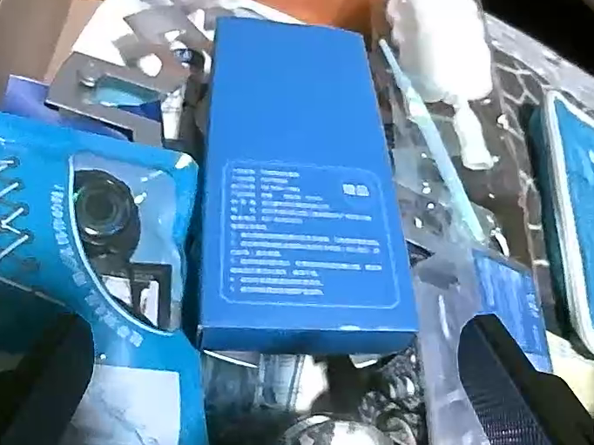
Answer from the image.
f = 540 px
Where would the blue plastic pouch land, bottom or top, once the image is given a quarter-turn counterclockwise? Bottom
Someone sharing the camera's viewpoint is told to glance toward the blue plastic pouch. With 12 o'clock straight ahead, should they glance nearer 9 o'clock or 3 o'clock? 9 o'clock
